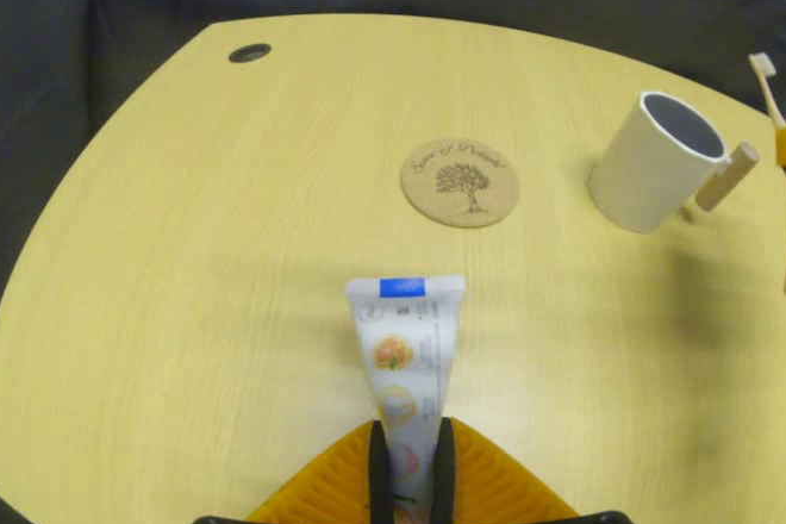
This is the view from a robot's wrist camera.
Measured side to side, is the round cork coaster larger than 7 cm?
Yes
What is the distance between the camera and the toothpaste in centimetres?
Approximately 11.3 cm
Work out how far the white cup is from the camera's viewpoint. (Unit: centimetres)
Approximately 21.8 cm
